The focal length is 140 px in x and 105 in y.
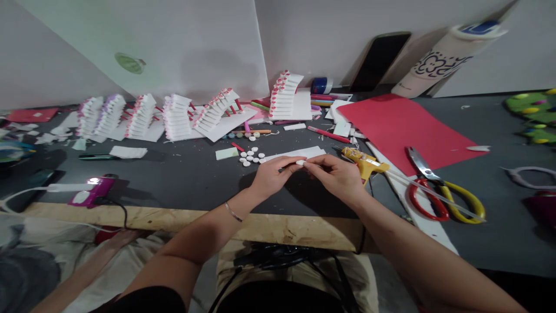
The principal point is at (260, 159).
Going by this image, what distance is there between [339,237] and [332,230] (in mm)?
19

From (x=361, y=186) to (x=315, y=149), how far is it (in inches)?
6.87

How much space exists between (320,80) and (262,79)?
19.0 centimetres

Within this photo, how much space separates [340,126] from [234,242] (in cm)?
55.2

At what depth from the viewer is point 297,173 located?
33.1 cm

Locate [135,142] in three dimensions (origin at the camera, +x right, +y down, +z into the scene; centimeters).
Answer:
(-43.8, -7.8, 47.6)

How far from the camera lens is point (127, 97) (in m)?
0.49

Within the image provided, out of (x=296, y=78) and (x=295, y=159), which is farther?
(x=296, y=78)

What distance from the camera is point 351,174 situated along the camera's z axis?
0.736 feet

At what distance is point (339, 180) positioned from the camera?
0.23 m

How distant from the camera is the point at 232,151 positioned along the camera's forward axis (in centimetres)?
39.5

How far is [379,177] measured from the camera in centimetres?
31.4

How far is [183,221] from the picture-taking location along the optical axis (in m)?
0.32

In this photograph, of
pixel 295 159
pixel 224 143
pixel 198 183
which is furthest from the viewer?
pixel 224 143

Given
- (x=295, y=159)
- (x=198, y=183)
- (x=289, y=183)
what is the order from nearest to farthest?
(x=295, y=159) → (x=289, y=183) → (x=198, y=183)

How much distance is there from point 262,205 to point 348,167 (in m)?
0.21

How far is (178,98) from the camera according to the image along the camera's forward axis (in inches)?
16.81

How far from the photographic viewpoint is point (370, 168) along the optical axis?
306 mm

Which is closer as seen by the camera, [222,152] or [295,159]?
[295,159]

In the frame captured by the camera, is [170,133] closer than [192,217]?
No

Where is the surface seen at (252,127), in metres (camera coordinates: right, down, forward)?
(-0.026, -0.132, 0.439)

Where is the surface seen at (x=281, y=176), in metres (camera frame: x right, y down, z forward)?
(0.040, 0.044, 0.262)

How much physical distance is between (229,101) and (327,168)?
0.35 m
